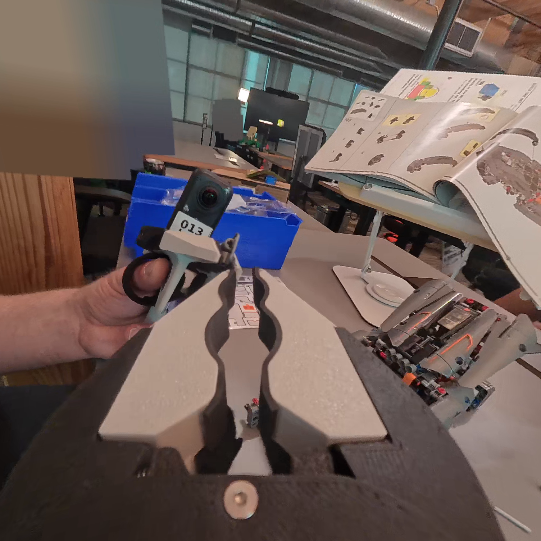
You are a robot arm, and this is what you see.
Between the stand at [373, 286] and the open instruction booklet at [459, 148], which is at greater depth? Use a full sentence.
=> Of the pair the stand at [373, 286] and the open instruction booklet at [459, 148], the one farther out is the stand.
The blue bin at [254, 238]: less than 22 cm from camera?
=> no
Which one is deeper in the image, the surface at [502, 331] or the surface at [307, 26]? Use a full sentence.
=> Comparing the surface at [307, 26] with the surface at [502, 331], the object at greater depth is the surface at [307, 26].
